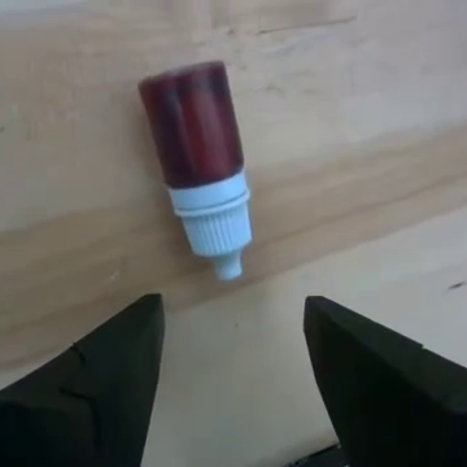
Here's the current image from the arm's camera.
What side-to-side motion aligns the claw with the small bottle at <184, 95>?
12 mm to the left
